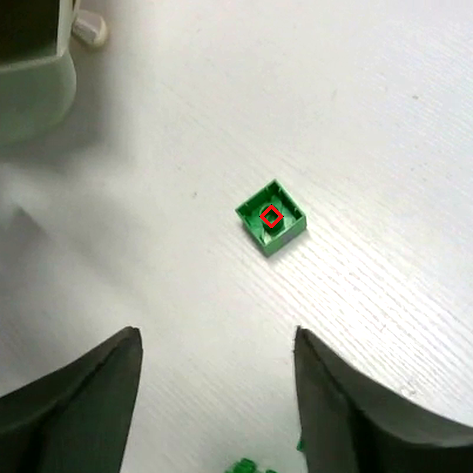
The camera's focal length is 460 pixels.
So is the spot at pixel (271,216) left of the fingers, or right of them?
right

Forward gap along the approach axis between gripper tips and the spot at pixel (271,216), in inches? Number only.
5.5

